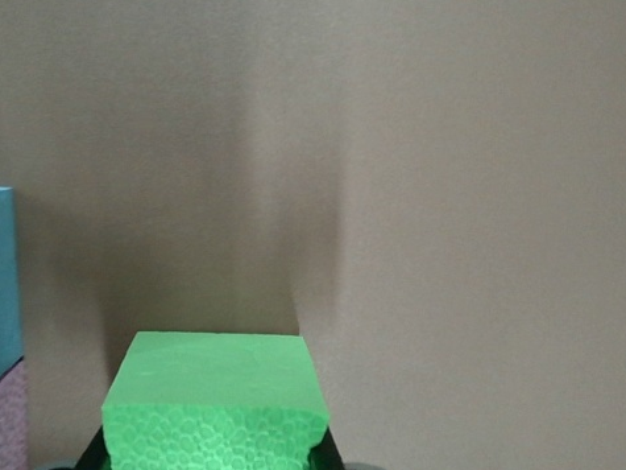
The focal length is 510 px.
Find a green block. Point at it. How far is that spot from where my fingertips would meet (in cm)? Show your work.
Where the fingertips would meet: at (217, 455), depth: about 16.4 cm
Green block: at (216, 415), depth: about 12.7 cm
Ahead = object depth - fingertip depth = 12.7 - 16.4 = -3.7 cm
Right of the fingertips: about 0.2 cm
Down from the fingertips: about -2.4 cm
Distance = sqrt(ahead^2 + right^2 + down^2) = sqrt((-3.7)^2 + 0.2^2 + (-2.4)^2) = 4.4 cm
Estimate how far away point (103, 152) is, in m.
0.172
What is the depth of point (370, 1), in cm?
17.0
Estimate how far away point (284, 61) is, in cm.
17.1
